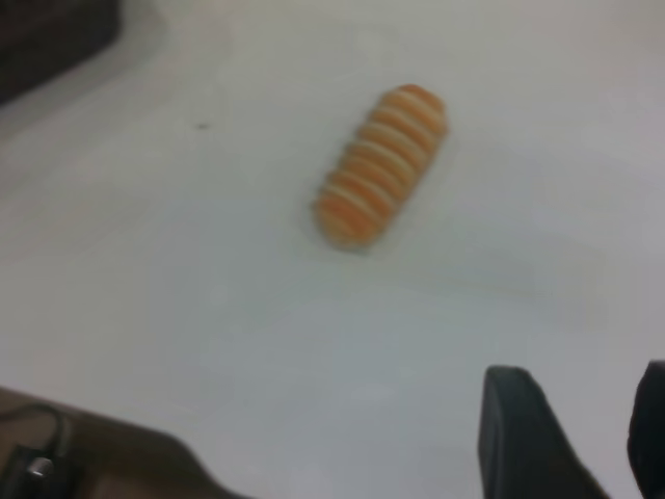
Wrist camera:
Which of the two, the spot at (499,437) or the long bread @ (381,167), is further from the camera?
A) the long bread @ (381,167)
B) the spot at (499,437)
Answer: A
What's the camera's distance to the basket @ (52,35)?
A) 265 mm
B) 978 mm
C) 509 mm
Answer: C
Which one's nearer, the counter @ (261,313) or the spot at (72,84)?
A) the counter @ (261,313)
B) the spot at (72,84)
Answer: A
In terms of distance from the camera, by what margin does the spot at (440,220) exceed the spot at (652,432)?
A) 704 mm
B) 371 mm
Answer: B
